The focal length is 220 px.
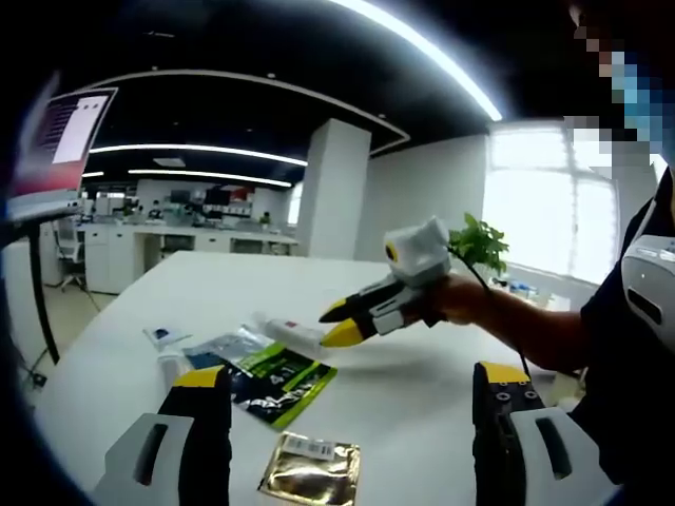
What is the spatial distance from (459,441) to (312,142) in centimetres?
376.2

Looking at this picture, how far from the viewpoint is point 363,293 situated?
0.32 meters

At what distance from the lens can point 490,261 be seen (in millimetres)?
967

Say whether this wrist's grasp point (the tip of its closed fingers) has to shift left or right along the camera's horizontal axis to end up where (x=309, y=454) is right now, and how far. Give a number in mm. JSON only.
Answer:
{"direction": "left", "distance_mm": 26}

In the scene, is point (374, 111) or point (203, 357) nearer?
point (203, 357)

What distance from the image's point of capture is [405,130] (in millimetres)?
2958

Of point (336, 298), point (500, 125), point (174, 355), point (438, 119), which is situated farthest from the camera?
point (438, 119)

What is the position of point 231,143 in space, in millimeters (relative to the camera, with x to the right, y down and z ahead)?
(-2428, -2561, 3697)

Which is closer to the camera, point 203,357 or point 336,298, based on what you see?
point 203,357

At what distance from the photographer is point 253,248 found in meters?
3.20

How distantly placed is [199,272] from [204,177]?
6.16 m

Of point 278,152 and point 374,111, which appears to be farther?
point 278,152

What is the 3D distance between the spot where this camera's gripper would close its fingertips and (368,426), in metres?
0.10

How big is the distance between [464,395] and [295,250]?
3.25 metres

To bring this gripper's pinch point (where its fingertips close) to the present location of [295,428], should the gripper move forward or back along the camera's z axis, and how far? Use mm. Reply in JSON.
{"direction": "forward", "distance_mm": 22}

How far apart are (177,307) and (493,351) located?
56.8cm

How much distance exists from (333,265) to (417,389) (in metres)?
0.88

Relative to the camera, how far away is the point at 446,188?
2778 millimetres

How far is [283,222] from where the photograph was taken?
5325 millimetres

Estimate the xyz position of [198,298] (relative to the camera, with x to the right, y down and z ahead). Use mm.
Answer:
(-298, 64, 372)

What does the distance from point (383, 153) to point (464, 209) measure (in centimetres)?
218.1

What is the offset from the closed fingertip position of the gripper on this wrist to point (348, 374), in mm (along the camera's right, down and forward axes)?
(3, 76, 117)

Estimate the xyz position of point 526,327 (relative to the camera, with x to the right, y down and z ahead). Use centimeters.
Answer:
(21.6, 7.3, 19.9)

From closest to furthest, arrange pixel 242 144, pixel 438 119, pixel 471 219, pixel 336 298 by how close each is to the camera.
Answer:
pixel 336 298 → pixel 471 219 → pixel 438 119 → pixel 242 144

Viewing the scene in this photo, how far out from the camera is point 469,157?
7.972 feet

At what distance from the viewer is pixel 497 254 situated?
3.125 feet

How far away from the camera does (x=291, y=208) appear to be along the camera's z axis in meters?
5.22
